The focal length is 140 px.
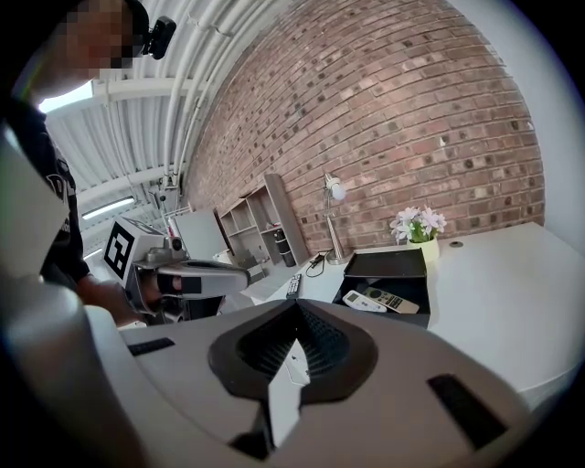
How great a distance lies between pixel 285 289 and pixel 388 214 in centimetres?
59.2

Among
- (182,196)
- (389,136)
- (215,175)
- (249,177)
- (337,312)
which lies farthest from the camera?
(182,196)

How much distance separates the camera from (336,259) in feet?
2.218

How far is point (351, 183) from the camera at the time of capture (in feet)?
2.063

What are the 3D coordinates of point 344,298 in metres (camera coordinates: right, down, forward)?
(0.146, 0.197, 0.385)

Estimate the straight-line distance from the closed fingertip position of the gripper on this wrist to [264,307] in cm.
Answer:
2.1

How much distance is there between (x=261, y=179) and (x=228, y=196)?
2.064 feet

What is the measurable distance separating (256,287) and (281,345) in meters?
0.769

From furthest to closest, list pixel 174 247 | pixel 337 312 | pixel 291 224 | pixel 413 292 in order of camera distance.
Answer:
1. pixel 291 224
2. pixel 413 292
3. pixel 174 247
4. pixel 337 312

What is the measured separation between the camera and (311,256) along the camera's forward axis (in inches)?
37.89

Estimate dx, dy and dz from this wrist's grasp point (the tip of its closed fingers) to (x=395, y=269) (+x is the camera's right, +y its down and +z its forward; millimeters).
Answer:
(299, 52, 242)

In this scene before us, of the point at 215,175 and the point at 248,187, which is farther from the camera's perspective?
the point at 215,175

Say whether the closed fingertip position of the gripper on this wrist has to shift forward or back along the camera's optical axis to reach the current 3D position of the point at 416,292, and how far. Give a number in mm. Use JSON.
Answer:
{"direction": "forward", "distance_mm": 186}

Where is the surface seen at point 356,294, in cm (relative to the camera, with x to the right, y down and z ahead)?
(18.0, 18.5, 37.7)

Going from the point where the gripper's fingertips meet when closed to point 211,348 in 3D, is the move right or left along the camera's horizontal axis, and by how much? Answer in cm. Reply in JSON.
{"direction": "left", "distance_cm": 2.6}

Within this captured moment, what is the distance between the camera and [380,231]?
62.2 cm

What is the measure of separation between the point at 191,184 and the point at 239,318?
310.3 cm

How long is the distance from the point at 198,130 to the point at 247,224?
1627 millimetres

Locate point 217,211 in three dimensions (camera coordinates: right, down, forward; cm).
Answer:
(-110.3, -30.8, 176.1)

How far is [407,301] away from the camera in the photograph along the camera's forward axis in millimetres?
272

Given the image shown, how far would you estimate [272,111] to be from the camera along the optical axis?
719 mm

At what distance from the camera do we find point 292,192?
0.872 metres

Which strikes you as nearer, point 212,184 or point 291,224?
point 291,224

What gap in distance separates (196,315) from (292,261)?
760 mm

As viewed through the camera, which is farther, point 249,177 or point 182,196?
point 182,196

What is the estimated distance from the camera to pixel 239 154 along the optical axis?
105.0 cm

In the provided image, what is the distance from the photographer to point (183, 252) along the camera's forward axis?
17.4 cm
